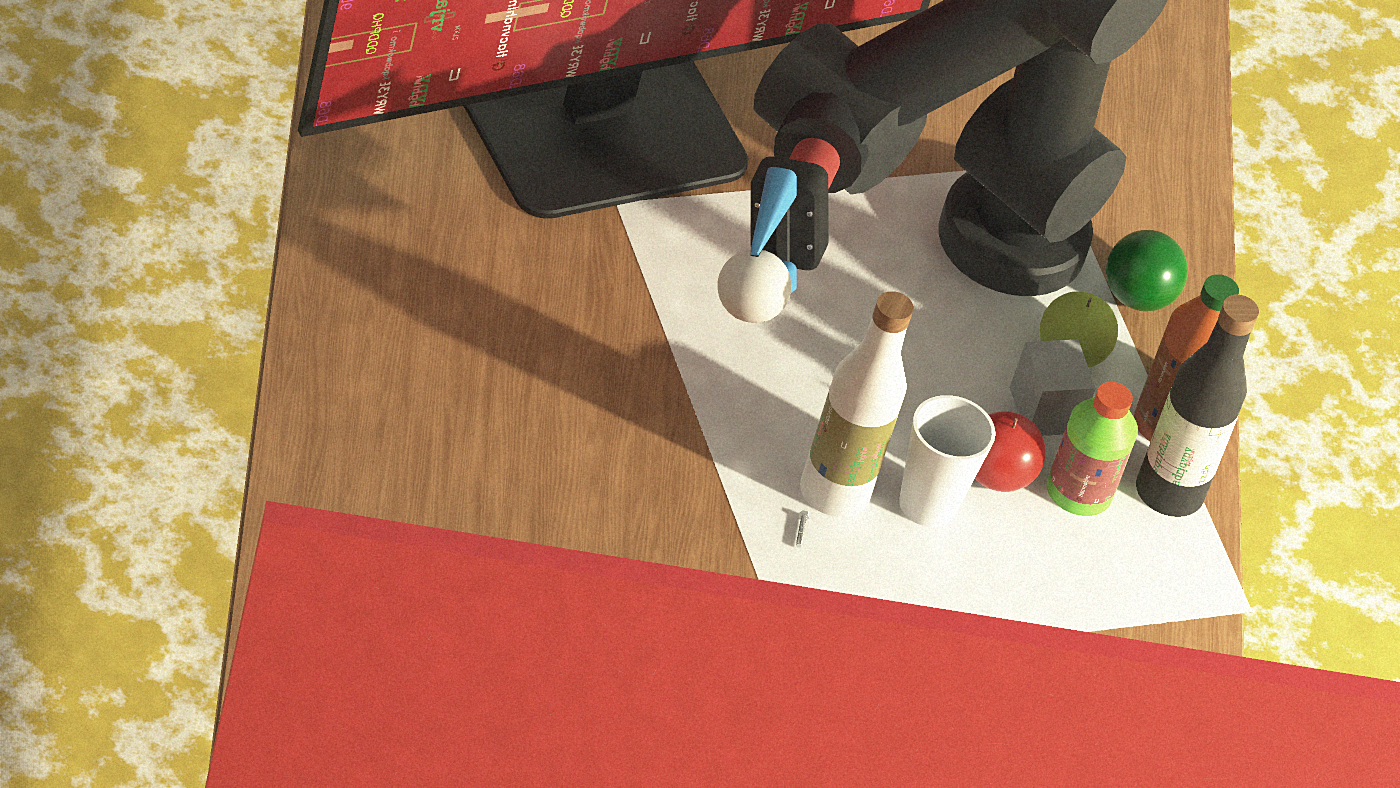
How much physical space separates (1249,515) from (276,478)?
54.35 inches

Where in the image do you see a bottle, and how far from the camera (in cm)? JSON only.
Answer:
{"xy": [1199, 416], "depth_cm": 486.1}

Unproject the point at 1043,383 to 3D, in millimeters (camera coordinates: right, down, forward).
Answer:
(288, -9, 4945)

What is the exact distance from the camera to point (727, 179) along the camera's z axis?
5106 mm

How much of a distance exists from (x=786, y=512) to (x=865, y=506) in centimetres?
6.8

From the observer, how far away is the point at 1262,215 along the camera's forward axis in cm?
612.9

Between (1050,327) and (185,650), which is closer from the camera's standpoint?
(1050,327)

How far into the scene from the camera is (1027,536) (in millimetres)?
4908

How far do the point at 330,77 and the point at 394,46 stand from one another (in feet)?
0.194

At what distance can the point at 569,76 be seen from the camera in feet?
16.524

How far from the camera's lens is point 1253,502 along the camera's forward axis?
5859 mm

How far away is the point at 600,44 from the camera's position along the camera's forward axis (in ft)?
16.474

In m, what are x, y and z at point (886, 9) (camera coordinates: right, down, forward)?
(0.163, -0.336, 5.155)

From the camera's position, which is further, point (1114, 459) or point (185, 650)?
point (185, 650)

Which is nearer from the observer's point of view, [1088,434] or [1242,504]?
[1088,434]

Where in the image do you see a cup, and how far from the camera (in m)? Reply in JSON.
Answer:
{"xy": [943, 458], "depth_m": 4.815}

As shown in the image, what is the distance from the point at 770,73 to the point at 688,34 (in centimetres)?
14.6

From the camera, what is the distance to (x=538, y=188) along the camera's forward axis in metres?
5.050

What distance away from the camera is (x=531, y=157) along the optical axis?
16.643 feet
